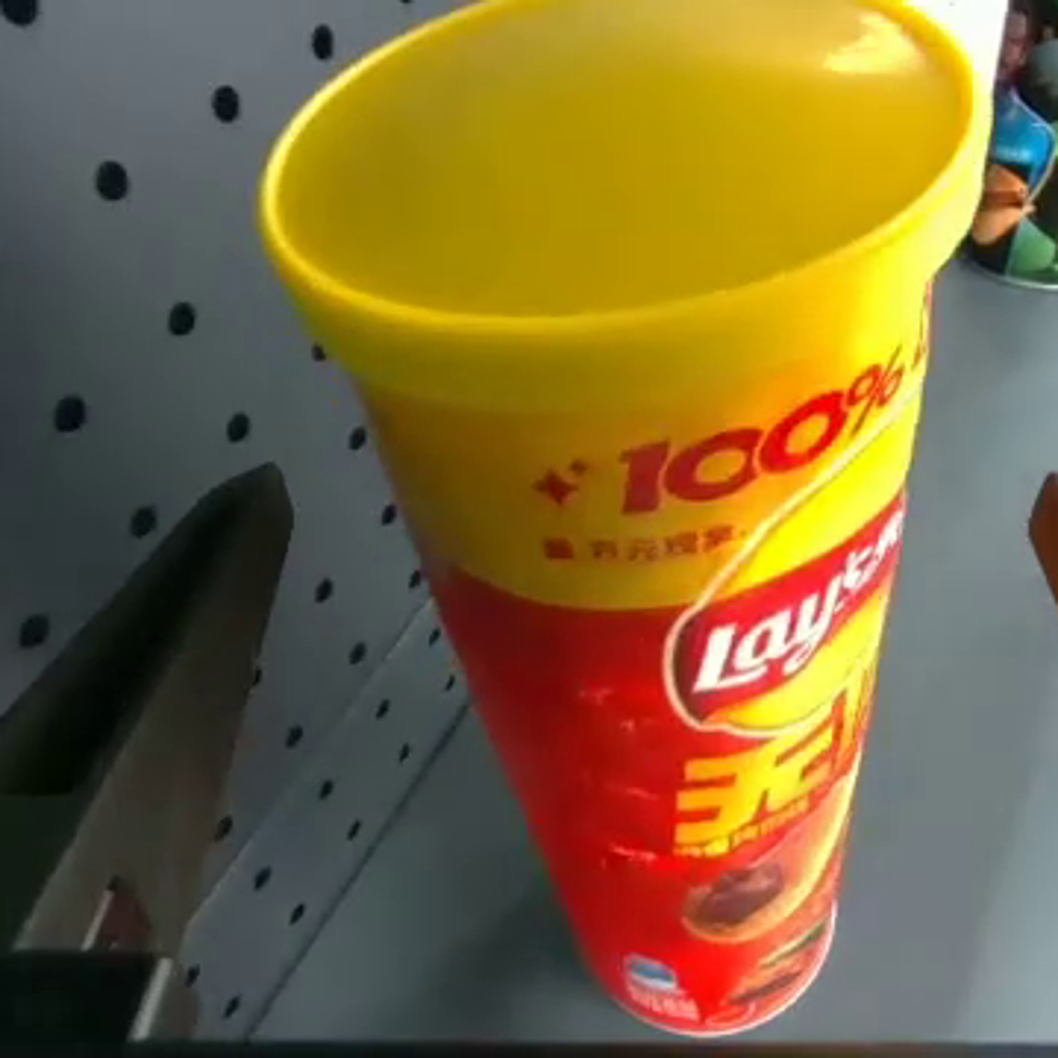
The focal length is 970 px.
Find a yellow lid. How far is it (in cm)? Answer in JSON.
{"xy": [580, 166], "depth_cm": 8.8}
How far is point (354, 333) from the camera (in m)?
0.083
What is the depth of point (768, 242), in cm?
7.8
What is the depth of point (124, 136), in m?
0.146
